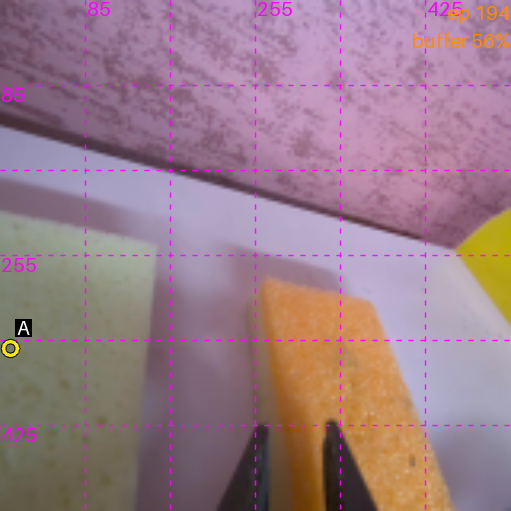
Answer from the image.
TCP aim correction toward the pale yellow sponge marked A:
0.07 m left; 0.04 m up
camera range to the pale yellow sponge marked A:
0.08 m
